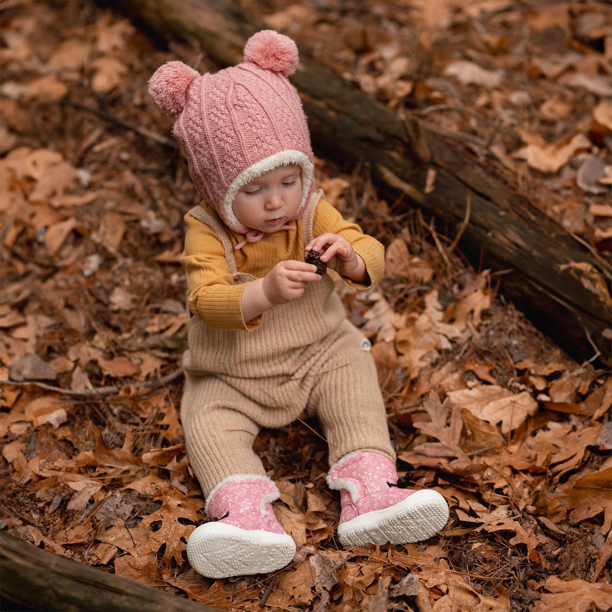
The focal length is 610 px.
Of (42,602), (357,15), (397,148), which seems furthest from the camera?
(357,15)

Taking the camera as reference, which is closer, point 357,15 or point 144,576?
point 144,576

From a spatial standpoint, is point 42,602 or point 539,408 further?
point 539,408

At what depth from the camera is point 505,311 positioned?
357 centimetres

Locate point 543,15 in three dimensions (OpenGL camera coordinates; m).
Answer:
(2.13, 2.60, -5.44)

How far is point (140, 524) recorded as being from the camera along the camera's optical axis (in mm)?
2703

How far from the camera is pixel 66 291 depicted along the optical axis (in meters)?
3.96

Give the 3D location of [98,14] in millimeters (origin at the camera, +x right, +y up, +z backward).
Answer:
(-1905, 2670, -5570)

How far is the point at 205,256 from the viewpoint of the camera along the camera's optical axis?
2750 mm

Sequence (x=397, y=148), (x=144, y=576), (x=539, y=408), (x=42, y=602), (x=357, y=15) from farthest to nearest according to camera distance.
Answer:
1. (x=357, y=15)
2. (x=397, y=148)
3. (x=539, y=408)
4. (x=144, y=576)
5. (x=42, y=602)

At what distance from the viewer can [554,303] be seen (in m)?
3.34

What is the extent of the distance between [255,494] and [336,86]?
9.07ft

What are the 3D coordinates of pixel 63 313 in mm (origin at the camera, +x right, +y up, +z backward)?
(-1531, -45, -3842)

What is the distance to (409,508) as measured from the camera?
246 cm

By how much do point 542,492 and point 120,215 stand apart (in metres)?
3.19

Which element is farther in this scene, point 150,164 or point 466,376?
point 150,164

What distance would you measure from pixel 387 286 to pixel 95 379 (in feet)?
6.09

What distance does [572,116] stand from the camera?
4.53 m

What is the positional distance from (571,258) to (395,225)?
1.12 metres

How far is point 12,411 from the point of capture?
126 inches

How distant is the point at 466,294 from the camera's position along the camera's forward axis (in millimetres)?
3697

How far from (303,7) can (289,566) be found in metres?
5.07

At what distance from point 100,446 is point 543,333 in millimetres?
2497
